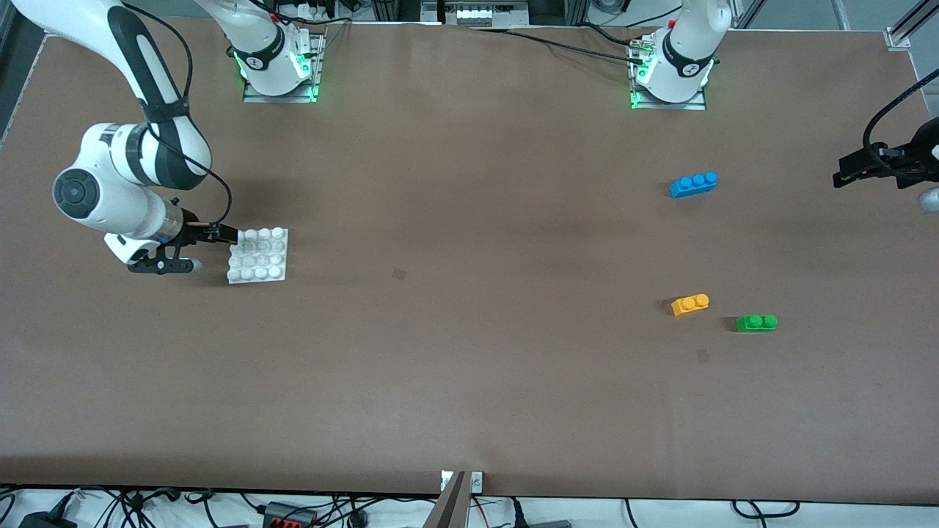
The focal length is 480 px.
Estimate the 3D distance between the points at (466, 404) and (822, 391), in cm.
76.0
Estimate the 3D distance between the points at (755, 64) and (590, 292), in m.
0.82
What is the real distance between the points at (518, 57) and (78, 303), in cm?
122.6
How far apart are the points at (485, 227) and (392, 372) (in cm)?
39.8
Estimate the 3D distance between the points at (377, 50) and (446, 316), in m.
0.78
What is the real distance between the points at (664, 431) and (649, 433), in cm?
3.0
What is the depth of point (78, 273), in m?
1.11
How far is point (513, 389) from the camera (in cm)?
102.5
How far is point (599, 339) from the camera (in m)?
1.06
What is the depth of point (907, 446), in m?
0.98
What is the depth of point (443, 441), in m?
0.99
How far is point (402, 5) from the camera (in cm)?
240.0
